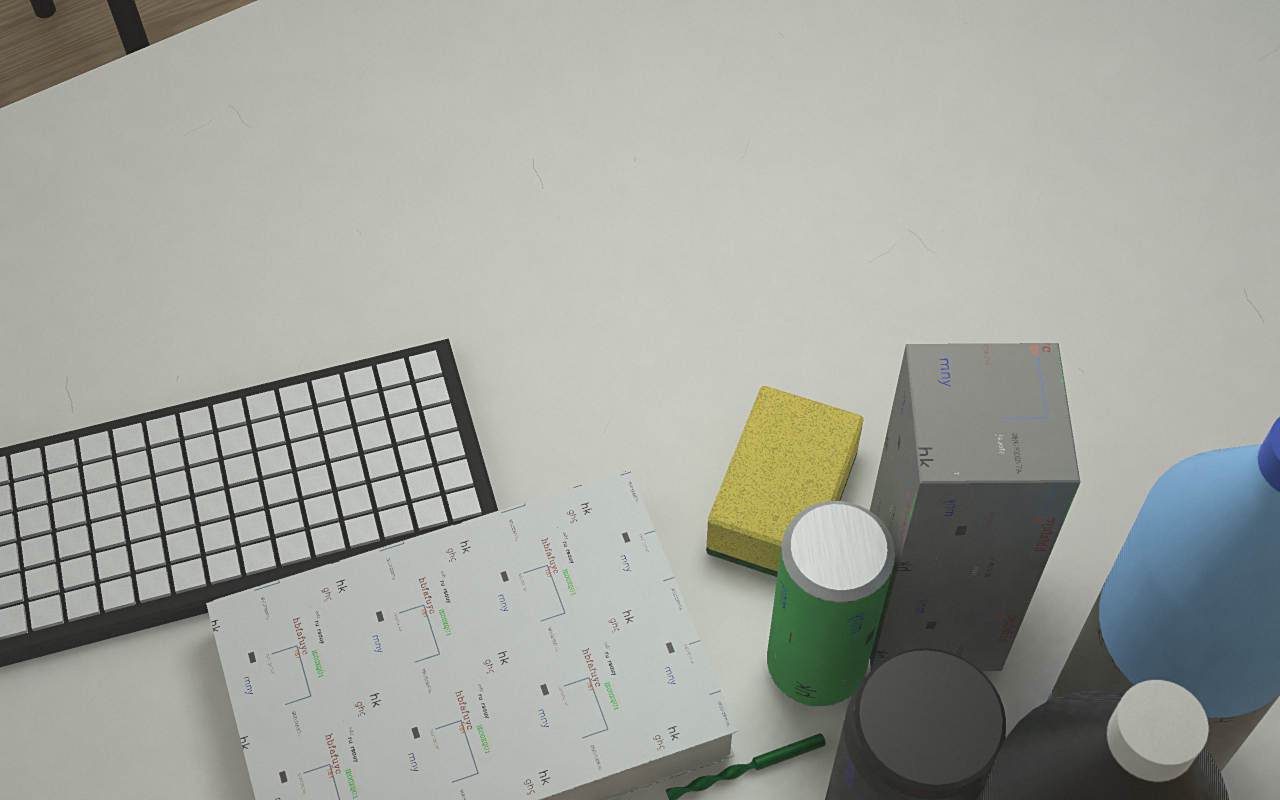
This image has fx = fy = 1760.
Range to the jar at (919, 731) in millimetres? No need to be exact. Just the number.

760

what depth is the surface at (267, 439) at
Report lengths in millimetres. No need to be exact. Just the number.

992

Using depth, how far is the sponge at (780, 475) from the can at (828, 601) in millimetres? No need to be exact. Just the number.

148

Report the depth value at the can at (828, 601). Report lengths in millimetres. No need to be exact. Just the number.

814

